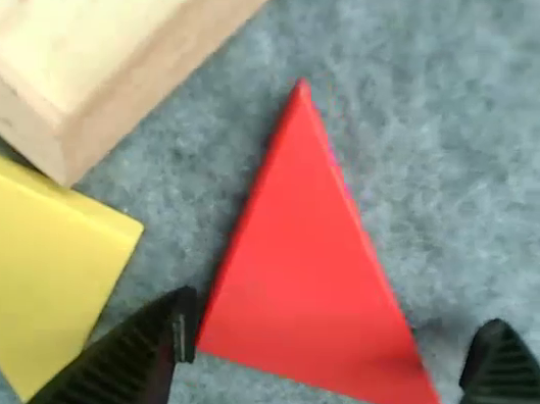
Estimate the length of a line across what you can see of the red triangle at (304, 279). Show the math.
True span ≈ 4.3 cm
Edges: (202, 322), (374, 251)
Span in pixels = sqrt((374 - 202)^2 + (322 - 251)^2) = 186 px
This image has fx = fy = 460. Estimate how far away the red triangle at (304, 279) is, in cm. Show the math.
Depth = focal length * true span / span in pixels = 460 * 4.3 / 186 = 10.6 cm
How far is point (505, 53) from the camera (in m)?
0.09
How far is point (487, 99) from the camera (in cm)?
9.5
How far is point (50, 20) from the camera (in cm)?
9.0
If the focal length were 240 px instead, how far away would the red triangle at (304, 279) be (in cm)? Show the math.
Depth = focal length * true span / span in pixels = 240 * 4.3 / 186 = 5.5 cm
